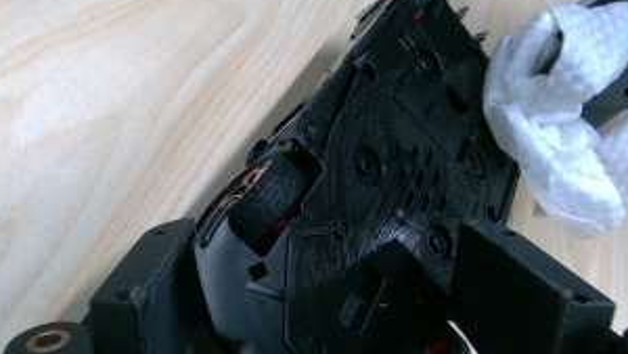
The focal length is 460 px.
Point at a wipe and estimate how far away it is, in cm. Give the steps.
Position in the image: (585, 164)
Edges: (565, 8), (568, 230)
Span in the image = sqrt((568 - 565)**2 + (230 - 8)**2) = 222 px
Actual span ~ 6.0 cm
Depth = focal length * actual span / span in the image = 460 * 6.0 / 222 = 12.4 cm
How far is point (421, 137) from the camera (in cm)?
10.1
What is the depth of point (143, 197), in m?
0.12
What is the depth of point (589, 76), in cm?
11.4
